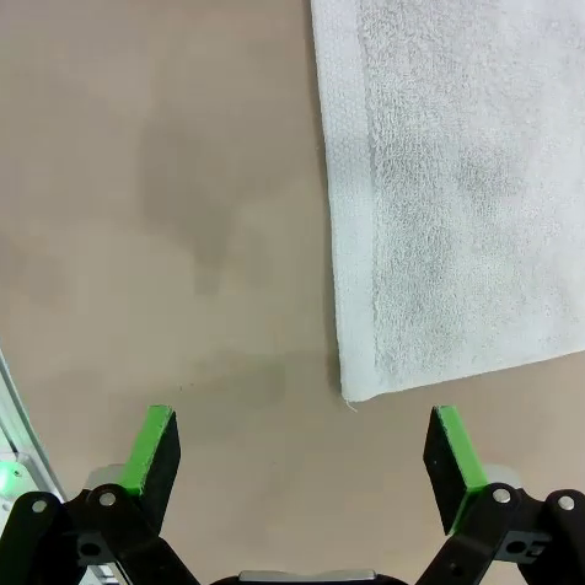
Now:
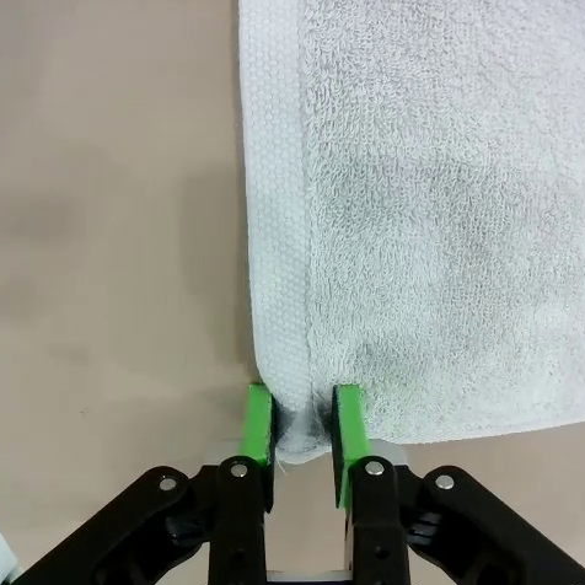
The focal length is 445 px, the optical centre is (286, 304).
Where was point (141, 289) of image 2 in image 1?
[247, 276]
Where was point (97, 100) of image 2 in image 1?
[206, 126]
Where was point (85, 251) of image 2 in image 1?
[198, 249]
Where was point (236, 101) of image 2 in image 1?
[320, 127]
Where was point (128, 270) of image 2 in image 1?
[236, 262]
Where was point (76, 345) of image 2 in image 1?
[186, 330]
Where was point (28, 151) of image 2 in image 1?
[142, 169]
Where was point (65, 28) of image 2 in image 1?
[171, 64]
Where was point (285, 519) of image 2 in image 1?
[355, 458]
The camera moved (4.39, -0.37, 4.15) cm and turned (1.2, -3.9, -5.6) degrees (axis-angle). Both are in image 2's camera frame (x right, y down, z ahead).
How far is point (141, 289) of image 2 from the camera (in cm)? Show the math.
In image 1: (247, 276)
Lens distortion: small
With the camera's turn undone = (247, 276) rotated by (-1.2, 3.9, 5.6) degrees = (280, 283)
Disparity in x = 280 - 141 = 139 px
Pixels from centre = 280 - 286 = -6 px
Depth = (focal length * move right - pixels from centre * move ahead) / disparity = (445 * 4.39 - (-6) * 4.15) / 139 = (1953.55 - (-24.9)) / 139 = 1978.45 / 139 = 14.2 cm
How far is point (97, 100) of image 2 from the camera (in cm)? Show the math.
In image 1: (206, 126)
Lens distortion: too large to triangulate
Estimated depth ≈ 11.5 cm
